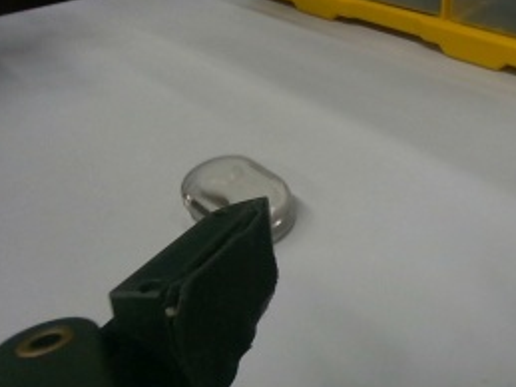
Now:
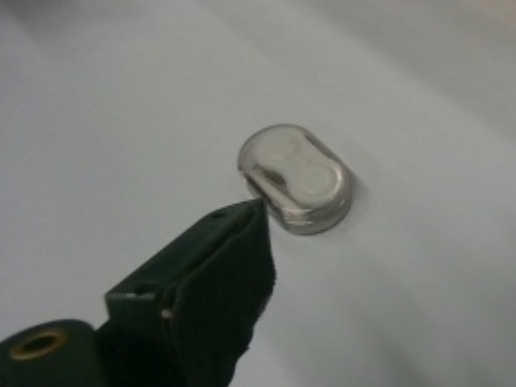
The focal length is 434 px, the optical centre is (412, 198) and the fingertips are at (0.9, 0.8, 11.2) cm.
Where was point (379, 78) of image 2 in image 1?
[318, 121]
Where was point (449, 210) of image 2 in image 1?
[390, 219]
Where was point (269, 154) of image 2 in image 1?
[213, 180]
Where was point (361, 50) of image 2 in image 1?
[300, 102]
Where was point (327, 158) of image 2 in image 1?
[271, 180]
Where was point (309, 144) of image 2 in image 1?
[252, 170]
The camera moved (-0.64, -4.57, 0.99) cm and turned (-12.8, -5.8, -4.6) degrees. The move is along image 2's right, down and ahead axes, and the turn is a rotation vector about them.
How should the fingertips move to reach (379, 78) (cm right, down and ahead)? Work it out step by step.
Match in image 1: (318, 121)
Lens distortion: small
Without the rotation = (318, 121) rotated by (12.8, 5.8, 4.6) degrees = (369, 11)
Parallax in y = 11 - 78 = -67 px
Pixels from centre = 11 - 198 = -187 px
Depth = (focal length * move down - pixels from centre * move ahead) / parallax = (434 * (-4.57) - (-187) * 0.99) / (-67) = (-1983.38 - (-185.13)) / (-67) = -1798.25 / (-67) = 26.8 cm
Right of the camera = (x - centre x) * depth / focal length = (379 - 412) * 26.8 / 434 = -2.0 cm
Down from the camera = (y - centre y) * depth / focal length = (78 - 198) * 26.8 / 434 = -7.4 cm
Offset = (right, down, depth) - fingertips = (-2.0, -7.4, 26.8) - (0.9, 0.8, 11.2) = (-2.9, -8.2, 15.6) cm
Would closing now pinch that exact spot? no
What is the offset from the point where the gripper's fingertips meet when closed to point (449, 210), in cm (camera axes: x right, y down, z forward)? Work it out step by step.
Match in image 1: (390, 219)
Lens distortion: small
Without the rotation = (390, 219) rotated by (12.8, 5.8, 4.6) degrees = (436, 121)
Parallax in y = 121 - 210 = -89 px
Pixels from centre = 121 - 198 = -77 px
Depth = (focal length * move down - pixels from centre * move ahead) / parallax = (434 * (-4.57) - (-77) * 0.99) / (-89) = (-1983.38 - (-76.23)) / (-89) = -1907.15 / (-89) = 21.4 cm
Right of the camera = (x - centre x) * depth / focal length = (449 - 412) * 21.4 / 434 = 1.8 cm
Down from the camera = (y - centre y) * depth / focal length = (210 - 198) * 21.4 / 434 = 0.6 cm
Offset = (right, down, depth) - fingertips = (1.8, 0.6, 21.4) - (0.9, 0.8, 11.2) = (0.9, -0.2, 10.2) cm
Would closing now pinch that exact spot? no
